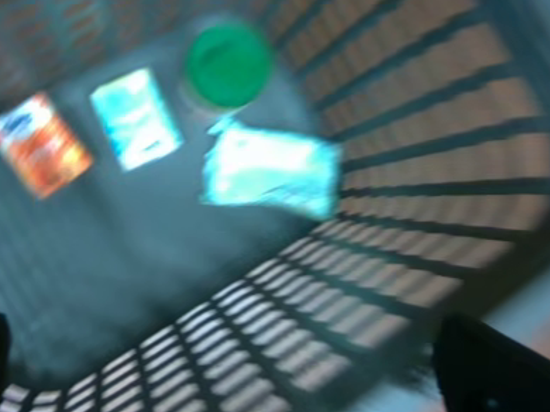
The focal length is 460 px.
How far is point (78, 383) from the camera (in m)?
0.379
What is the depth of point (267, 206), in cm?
43.9
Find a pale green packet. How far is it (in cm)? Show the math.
Position in the image: (270, 167)
Edge pixels: (207, 159), (338, 178)
Size in the image = √((338 − 207)² + (178 − 159)²) = 132 px
Physical size ≈ 12.2 cm
Distance from the camera = focal length × physical size / size in the image = 460 × 12.2 / 132 = 42.5 cm
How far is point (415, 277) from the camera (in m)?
0.262
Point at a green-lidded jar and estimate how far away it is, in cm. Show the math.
Position in the image: (230, 55)
Edge pixels: (229, 23), (229, 113)
Size in the image = 113 − 23 = 90 px
Physical size ≈ 7.3 cm
Distance from the camera = focal length × physical size / size in the image = 460 × 7.3 / 90 = 37.3 cm
